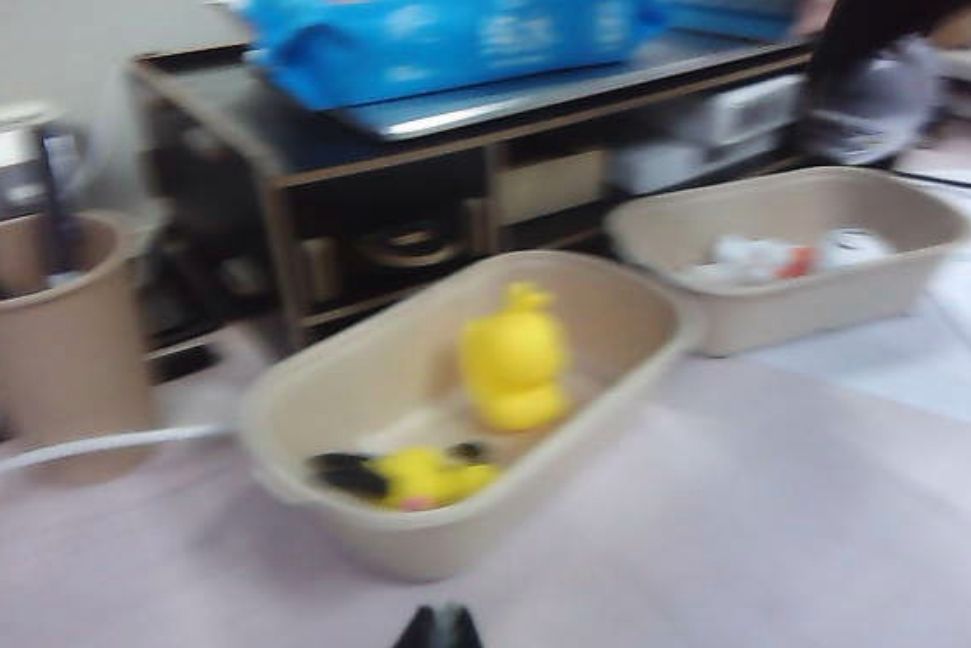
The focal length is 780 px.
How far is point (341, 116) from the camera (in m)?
0.350
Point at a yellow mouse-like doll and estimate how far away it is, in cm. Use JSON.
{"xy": [514, 356], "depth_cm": 32.3}
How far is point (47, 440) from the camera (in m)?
0.300
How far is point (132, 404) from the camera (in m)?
0.313
